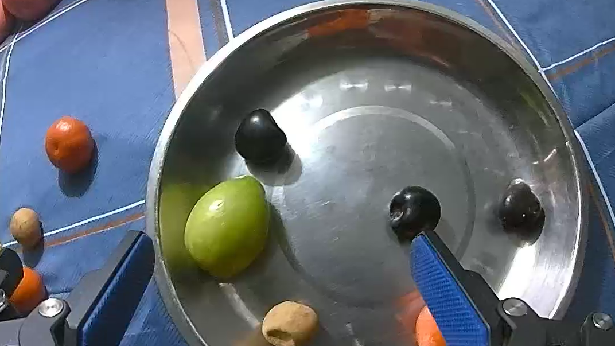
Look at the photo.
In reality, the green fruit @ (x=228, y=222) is 1.9 in wide.
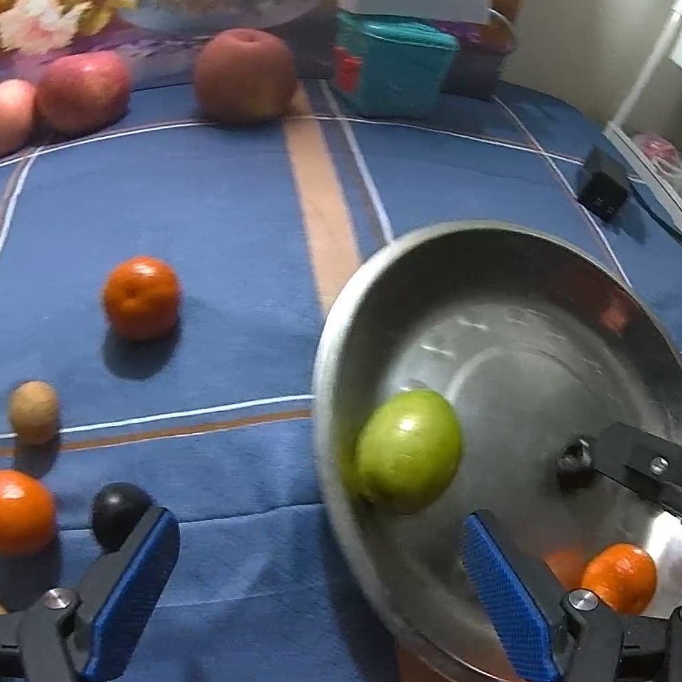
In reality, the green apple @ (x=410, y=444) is 1.5 in wide.
